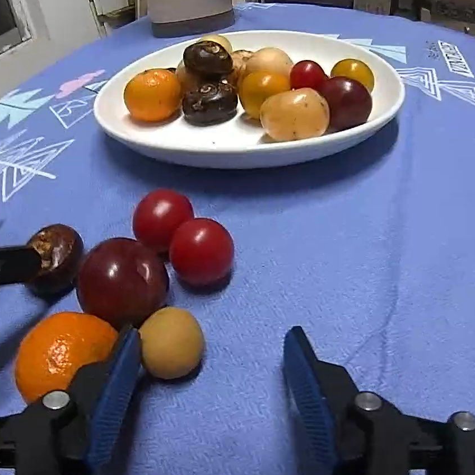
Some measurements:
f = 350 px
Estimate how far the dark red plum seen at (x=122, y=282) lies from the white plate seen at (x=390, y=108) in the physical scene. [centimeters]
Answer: 19.2
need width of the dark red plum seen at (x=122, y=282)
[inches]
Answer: 1.6
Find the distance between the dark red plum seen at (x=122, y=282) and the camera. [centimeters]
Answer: 13.1
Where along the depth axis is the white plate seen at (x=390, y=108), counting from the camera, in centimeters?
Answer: 18.8
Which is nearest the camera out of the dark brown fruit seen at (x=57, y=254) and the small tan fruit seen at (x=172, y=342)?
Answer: small tan fruit
